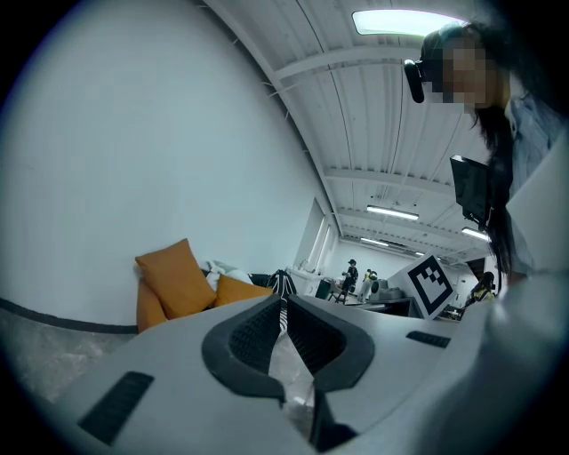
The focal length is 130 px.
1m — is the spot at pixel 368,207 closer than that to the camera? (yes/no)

no

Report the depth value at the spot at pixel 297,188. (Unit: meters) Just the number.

2.12

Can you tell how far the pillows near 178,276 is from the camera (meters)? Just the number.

0.72

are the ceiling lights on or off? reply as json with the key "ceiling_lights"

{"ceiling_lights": "on"}

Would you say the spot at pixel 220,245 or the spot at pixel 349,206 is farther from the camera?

spot at pixel 349,206

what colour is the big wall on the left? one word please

white

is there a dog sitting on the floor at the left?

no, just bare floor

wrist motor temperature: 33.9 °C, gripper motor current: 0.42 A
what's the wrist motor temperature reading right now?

it's 33.9 °C

